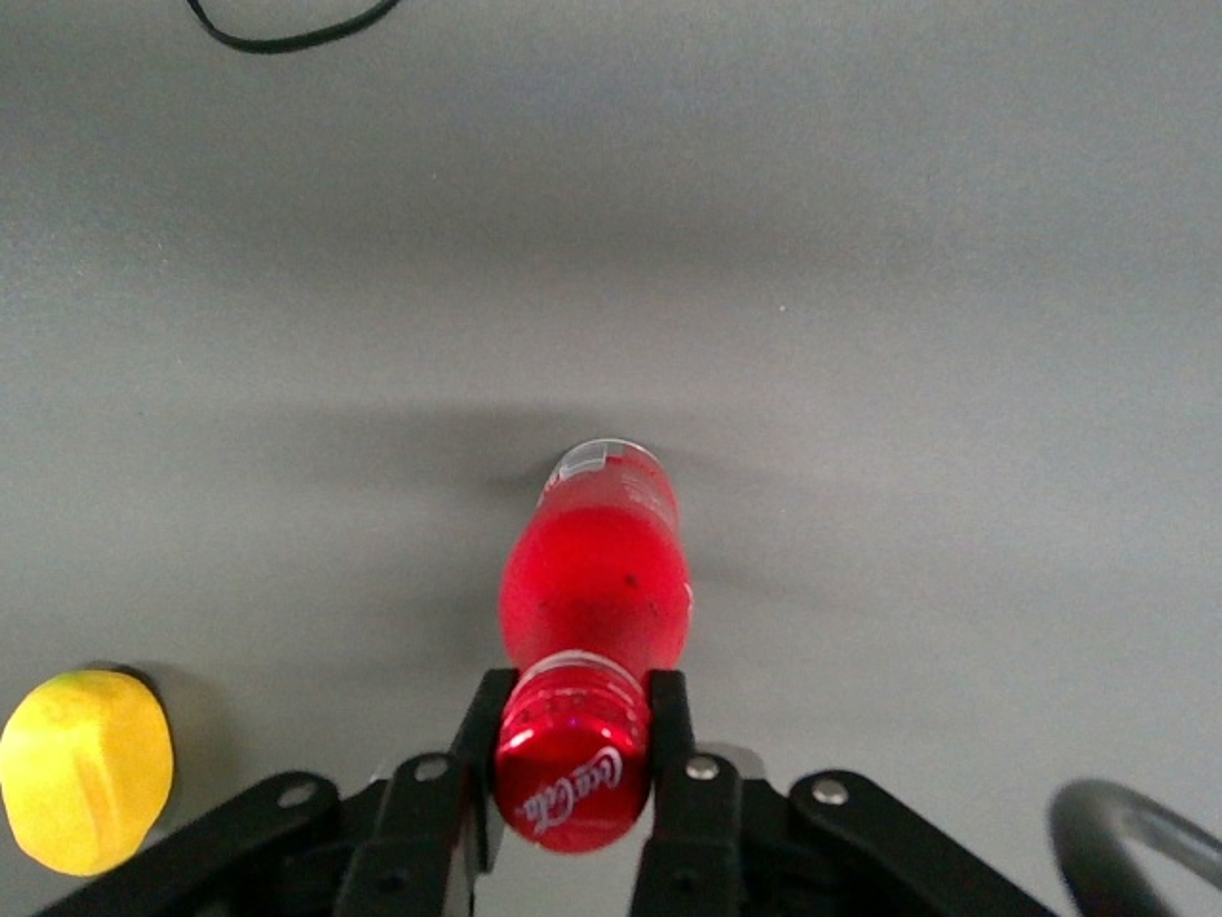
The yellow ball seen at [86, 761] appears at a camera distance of 27.6cm.
